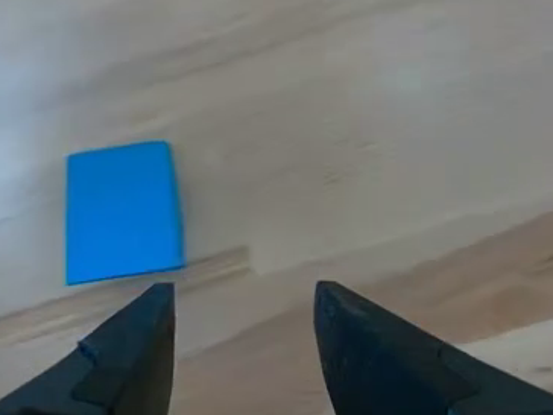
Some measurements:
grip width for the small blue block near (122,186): 1.2 inches
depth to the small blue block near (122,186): 5.4 inches
